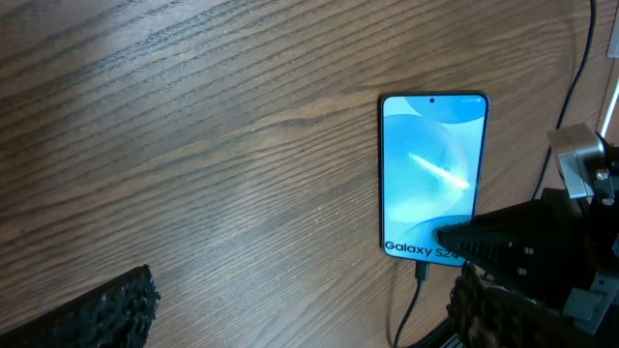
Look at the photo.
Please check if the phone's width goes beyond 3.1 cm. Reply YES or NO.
YES

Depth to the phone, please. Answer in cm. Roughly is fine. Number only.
24

